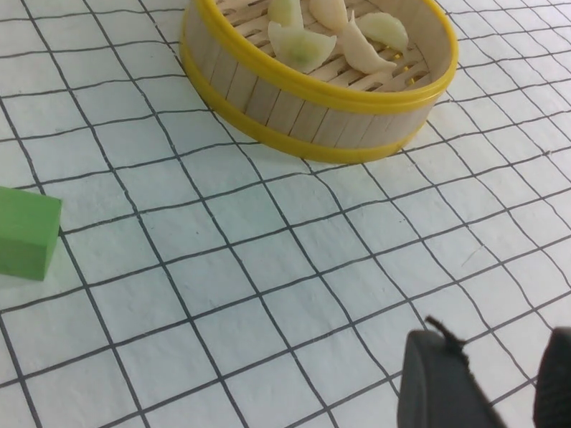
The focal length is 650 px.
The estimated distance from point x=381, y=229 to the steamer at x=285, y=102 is 12.1 centimeters.
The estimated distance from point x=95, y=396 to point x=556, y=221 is 42.4 centimeters.
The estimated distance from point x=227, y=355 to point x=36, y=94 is 23.3 centimeters.
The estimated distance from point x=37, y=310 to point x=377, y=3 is 40.8 centimeters.
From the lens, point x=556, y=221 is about 58.0 centimeters away.
